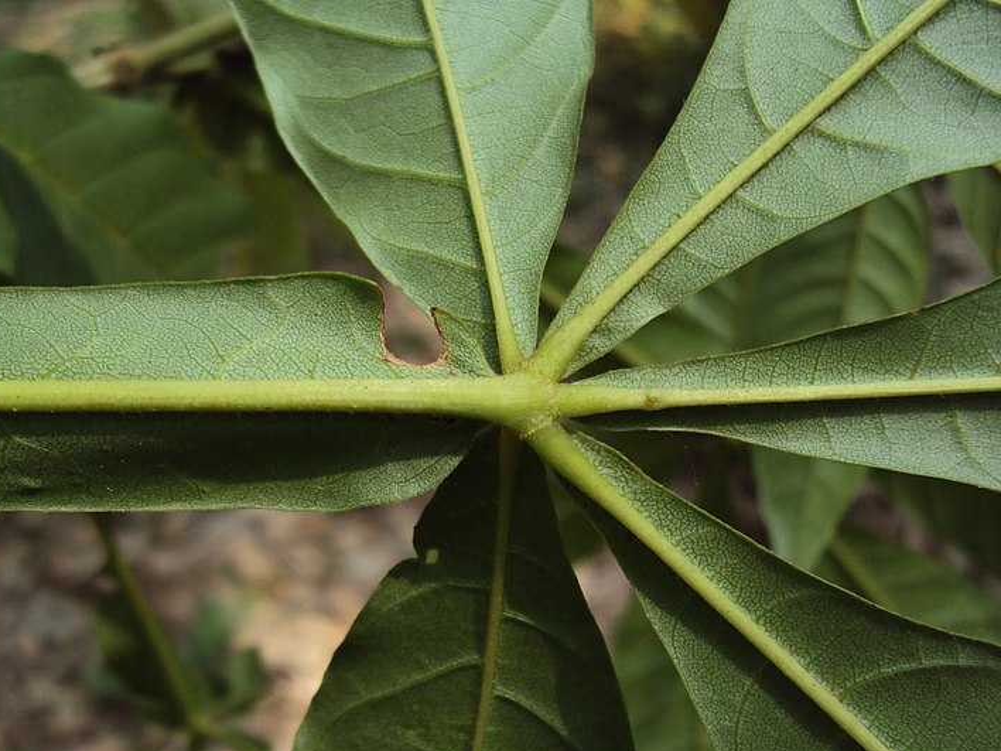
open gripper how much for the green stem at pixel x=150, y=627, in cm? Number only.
0.5
